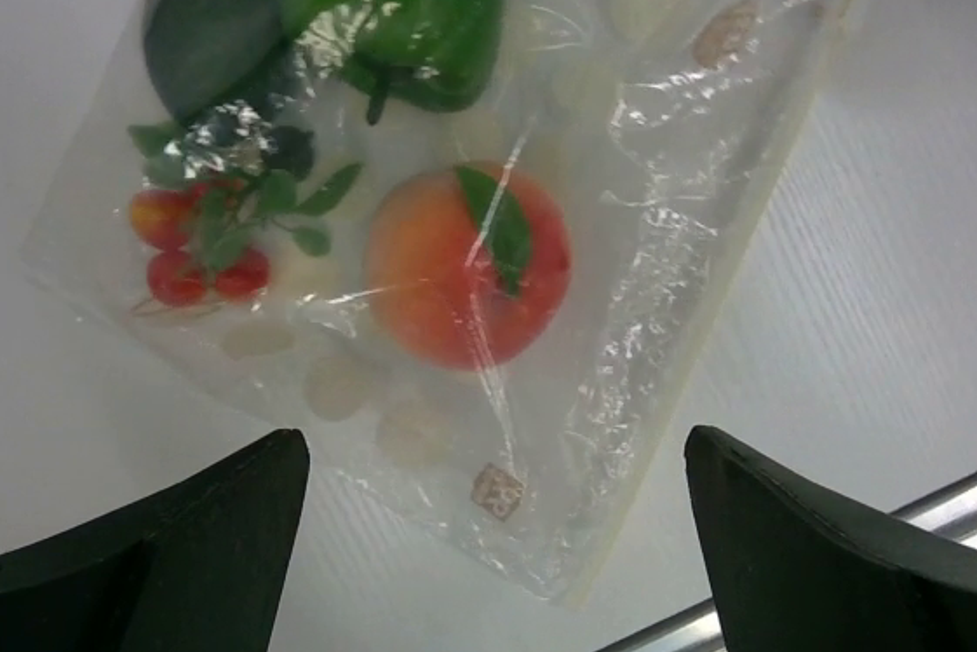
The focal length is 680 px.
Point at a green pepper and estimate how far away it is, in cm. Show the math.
Location: (401, 16)
Endpoints: (286, 31), (500, 31)
Size in pixels = 500 − 286 = 214 px
Actual size ≈ 7.4 cm
Depth = focal length × actual size / size in pixels = 680 × 7.4 / 214 = 23.5 cm
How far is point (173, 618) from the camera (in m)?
0.090
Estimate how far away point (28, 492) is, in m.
0.323
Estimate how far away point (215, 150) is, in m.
0.253
